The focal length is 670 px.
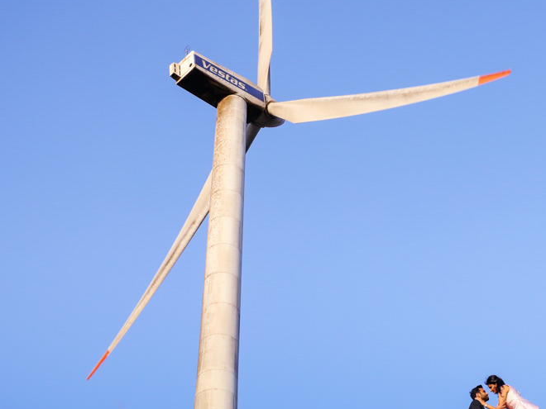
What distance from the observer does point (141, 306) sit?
18.2m

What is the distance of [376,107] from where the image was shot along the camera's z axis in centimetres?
1810

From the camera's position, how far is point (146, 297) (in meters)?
18.3

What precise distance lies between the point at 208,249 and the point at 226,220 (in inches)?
30.8

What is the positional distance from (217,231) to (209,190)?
2.25 meters

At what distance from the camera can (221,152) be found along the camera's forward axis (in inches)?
665

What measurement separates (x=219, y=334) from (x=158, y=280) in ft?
16.5

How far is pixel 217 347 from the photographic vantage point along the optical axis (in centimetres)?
1370

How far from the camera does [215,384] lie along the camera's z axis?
13.3 meters

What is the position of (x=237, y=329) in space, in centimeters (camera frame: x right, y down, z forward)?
(-73, 263, 1429)

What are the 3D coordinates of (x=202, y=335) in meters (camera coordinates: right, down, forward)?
(-1.45, 2.72, 14.12)

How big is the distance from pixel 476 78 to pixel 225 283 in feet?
27.0

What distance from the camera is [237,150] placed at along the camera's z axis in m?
16.9

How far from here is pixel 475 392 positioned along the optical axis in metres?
12.7

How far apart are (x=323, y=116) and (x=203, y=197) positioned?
410cm

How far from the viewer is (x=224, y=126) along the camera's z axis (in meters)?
17.6

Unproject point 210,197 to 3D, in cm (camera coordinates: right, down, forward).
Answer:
(-149, -19, 1619)
